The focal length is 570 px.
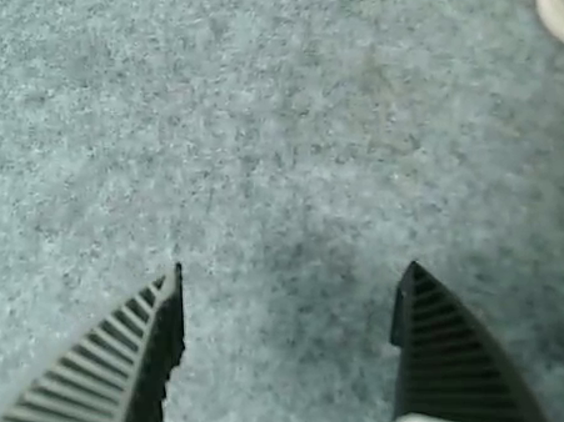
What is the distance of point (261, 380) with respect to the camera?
14.9cm

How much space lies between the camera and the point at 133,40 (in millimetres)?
180

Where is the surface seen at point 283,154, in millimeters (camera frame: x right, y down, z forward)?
(0, -16, 162)

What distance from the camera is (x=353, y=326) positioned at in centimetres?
14.9

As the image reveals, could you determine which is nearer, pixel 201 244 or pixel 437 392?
pixel 437 392

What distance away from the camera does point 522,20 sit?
0.162m

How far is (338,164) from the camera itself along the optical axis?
0.522 ft

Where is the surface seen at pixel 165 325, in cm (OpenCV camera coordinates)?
(-2.2, 2.2, 10.8)

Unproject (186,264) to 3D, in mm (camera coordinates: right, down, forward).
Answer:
(-27, 15, 158)

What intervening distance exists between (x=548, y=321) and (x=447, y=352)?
5.7 centimetres

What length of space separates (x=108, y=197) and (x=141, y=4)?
0.068 m

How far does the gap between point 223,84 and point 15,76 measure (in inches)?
2.94

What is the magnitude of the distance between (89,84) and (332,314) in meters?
0.105

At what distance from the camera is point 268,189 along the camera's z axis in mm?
160

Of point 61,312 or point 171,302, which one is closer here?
point 171,302

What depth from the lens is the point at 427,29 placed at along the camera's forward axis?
166mm

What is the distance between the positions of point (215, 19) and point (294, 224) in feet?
0.237

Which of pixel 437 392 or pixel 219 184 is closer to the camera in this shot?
pixel 437 392

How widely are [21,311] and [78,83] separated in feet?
0.243

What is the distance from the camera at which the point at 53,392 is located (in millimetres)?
87

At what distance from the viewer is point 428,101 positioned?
0.525ft
